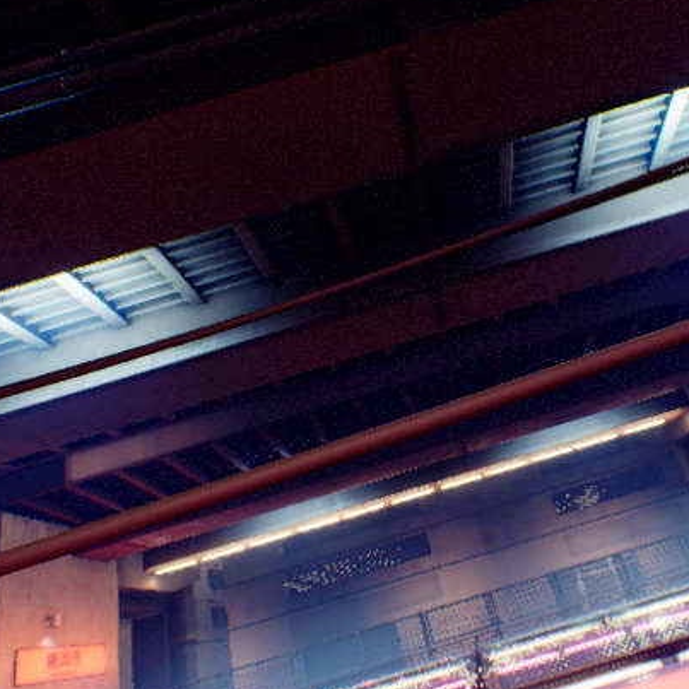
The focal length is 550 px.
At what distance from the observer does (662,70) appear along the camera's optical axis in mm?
7758

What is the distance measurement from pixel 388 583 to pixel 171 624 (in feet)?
50.0

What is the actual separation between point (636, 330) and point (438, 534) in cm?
2528

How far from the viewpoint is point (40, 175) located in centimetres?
773

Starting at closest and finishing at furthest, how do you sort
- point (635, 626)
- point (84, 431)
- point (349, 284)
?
point (349, 284) → point (84, 431) → point (635, 626)

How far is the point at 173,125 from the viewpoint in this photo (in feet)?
24.2

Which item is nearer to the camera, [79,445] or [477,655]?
[477,655]

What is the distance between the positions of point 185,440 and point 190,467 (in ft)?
6.75

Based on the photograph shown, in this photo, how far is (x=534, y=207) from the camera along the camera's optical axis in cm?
1179

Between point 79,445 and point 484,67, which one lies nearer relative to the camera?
point 484,67

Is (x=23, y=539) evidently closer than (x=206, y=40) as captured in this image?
No

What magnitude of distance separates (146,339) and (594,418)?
2114cm

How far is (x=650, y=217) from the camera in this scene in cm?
1096

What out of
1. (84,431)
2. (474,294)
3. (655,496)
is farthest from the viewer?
(655,496)

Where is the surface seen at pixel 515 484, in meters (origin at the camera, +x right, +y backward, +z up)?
(13.16, -40.02, -10.70)

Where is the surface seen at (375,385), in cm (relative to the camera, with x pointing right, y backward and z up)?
(120, -1931, -146)

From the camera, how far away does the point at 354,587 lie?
131ft

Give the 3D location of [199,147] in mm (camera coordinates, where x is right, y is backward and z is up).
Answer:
(-1873, -7727, 2621)

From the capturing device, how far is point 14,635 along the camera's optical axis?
1930cm

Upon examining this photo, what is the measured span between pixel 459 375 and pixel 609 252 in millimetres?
9094

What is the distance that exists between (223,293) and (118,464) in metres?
10.7

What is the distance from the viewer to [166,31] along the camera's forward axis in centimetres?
741

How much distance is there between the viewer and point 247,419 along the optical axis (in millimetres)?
19965
